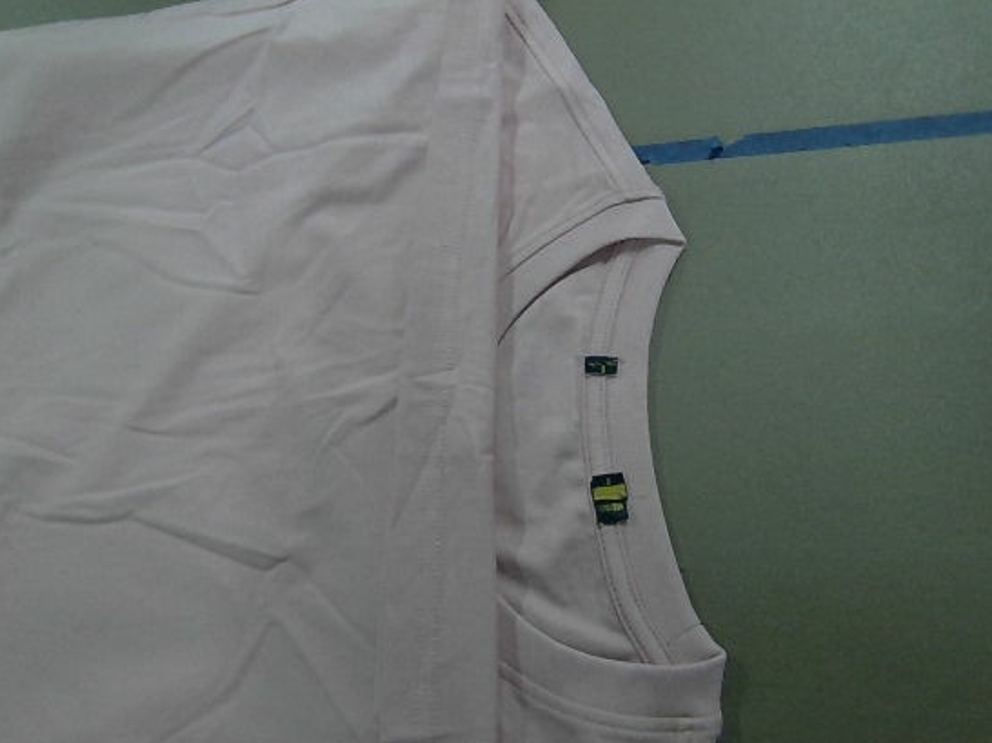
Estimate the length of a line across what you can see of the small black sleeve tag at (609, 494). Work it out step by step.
Real span ~ 1.7 cm
Edges: (606, 475), (614, 522)
Span in the image = sqrt((614 - 606)**2 + (522 - 475)**2) = 48 px
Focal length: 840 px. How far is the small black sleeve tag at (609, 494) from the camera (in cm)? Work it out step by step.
Distance from the camera = focal length * real span / span in the image = 840 * 1.7 / 48 = 29.8 cm
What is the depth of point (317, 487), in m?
0.326
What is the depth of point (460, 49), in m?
0.379
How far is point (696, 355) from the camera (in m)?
0.311
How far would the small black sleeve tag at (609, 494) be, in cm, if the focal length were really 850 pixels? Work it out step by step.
Distance from the camera = focal length * real span / span in the image = 850 * 1.7 / 48 = 30.1 cm
